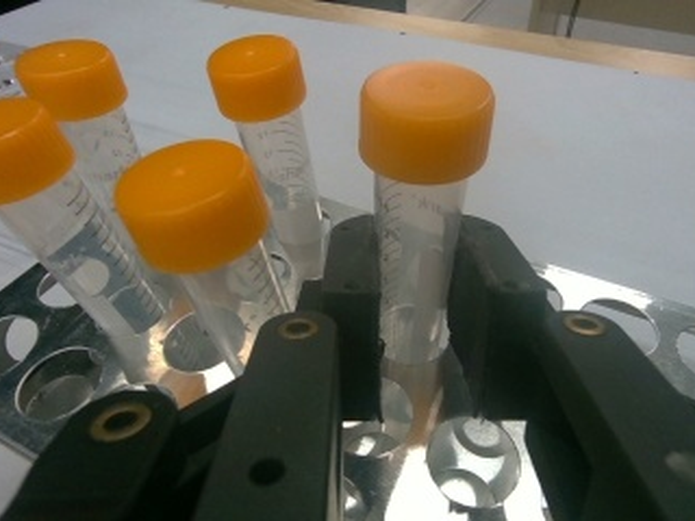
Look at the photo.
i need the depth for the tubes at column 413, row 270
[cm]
I'd estimate 8.6 cm.

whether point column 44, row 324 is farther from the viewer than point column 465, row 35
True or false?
False.

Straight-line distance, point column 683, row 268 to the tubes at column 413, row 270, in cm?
Around 20.2 cm, point to point.

